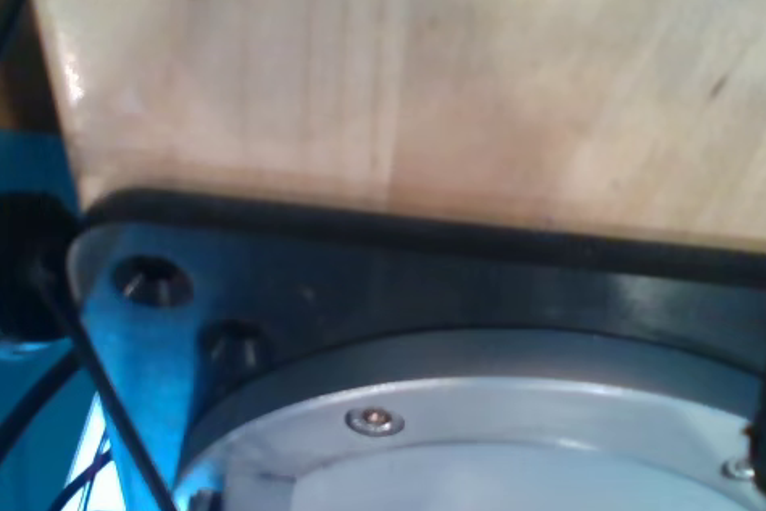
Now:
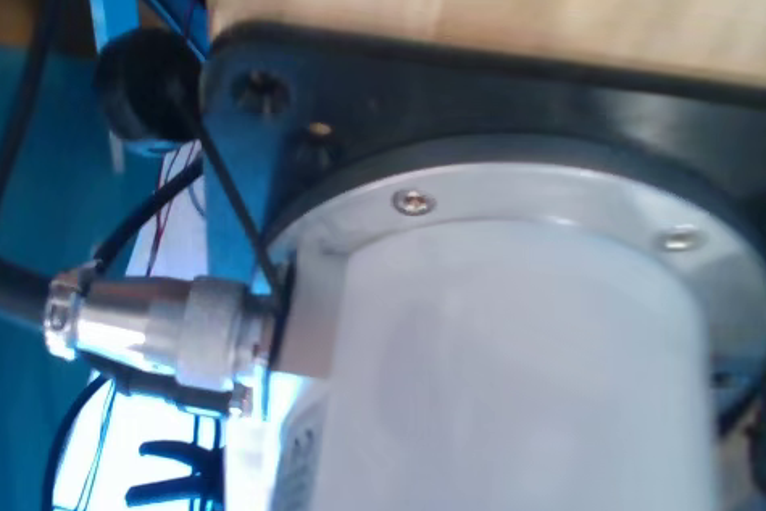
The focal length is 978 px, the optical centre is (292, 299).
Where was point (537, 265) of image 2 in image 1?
[551, 506]
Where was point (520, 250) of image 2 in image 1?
[524, 483]
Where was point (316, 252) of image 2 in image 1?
[250, 476]
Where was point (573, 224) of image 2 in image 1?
[595, 437]
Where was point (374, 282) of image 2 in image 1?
out of view
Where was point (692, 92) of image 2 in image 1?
[761, 277]
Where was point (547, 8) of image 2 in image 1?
[546, 169]
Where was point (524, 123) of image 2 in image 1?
[521, 314]
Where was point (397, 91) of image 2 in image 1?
[340, 278]
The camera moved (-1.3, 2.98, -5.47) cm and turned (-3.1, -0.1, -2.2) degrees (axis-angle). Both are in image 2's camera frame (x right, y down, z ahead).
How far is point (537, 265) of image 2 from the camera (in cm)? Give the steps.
In image 1: (551, 506)
Lens distortion: small
Corrected for the turn = (551, 506) rotated by (3.1, 0.1, 2.2) degrees = (543, 461)
Shift in y = 461 - 265 = 196 px
Pixels from centre = 461 - 299 = 162 px
Depth = (focal length · move down - pixels from centre · move ahead) / shift = (978 · 2.98 - 162 · (-5.47)) / 196 = (2914.44 - (-886.14)) / 196 = 3800.58 / 196 = 19.4 cm
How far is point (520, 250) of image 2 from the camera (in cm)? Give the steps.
In image 1: (524, 483)
Lens distortion: small
Corrected for the turn = (524, 483) rotated by (3.1, 0.1, 2.2) degrees = (518, 437)
Shift in y = 437 - 250 = 187 px
Pixels from centre = 437 - 299 = 138 px
Depth = (focal length · move down - pixels from centre · move ahead) / shift = (978 · 2.98 - 138 · (-5.47)) / 187 = (2914.44 - (-754.86)) / 187 = 3669.3 / 187 = 19.6 cm
